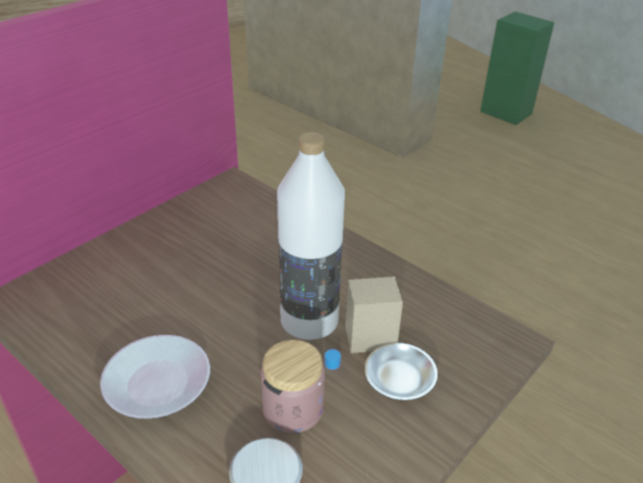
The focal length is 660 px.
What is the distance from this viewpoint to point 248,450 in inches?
30.59

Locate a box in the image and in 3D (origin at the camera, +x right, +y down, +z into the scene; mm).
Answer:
[373,313], at (71, 99, 900)

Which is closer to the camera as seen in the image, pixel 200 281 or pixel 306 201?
pixel 306 201

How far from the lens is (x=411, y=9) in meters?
2.274

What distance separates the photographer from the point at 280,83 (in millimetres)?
2909

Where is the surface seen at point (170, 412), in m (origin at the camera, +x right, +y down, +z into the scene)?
(-0.192, 0.216, 0.834)

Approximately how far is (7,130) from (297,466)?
2.031 feet

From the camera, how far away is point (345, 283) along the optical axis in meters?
1.064

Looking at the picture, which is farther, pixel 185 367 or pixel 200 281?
pixel 200 281

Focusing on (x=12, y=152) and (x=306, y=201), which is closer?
(x=306, y=201)

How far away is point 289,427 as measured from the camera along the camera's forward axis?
0.824m

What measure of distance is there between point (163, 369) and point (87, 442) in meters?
0.574

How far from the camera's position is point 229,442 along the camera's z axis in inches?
32.52

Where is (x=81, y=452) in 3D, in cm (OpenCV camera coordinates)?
(-49.4, 43.5, 136.1)

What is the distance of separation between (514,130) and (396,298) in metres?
2.135

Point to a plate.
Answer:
(155,376)

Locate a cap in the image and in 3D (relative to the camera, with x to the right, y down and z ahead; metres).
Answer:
(333, 359), at (0.016, 0.164, 0.913)

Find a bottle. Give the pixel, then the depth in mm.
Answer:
[309,243], 853 mm

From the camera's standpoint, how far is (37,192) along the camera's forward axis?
1021mm

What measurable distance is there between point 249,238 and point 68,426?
1.781 feet

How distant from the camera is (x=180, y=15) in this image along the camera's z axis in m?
1.078
